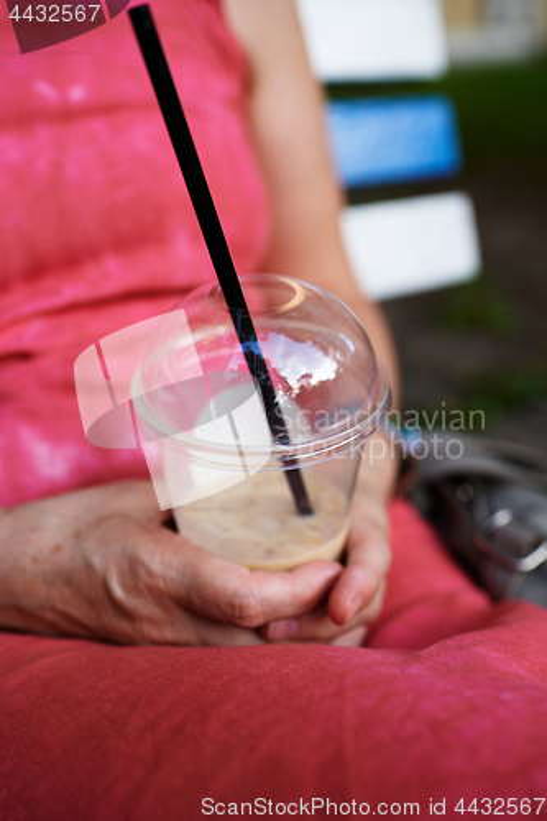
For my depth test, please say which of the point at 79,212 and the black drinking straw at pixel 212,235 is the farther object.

For the point at 79,212 versus the black drinking straw at pixel 212,235, the deeper object is the point at 79,212.

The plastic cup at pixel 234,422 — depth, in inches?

The distance from the camera to the plastic cup at pixel 234,422 is 13.0 in.

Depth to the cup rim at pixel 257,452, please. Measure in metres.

The range from the camera to the cup rim at pixel 257,452 is 0.328 m.

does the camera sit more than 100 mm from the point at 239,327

Yes.

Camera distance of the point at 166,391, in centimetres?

From the viewpoint of this photo, the point at 166,391 is 34.9 cm away.

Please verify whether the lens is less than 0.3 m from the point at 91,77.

No.

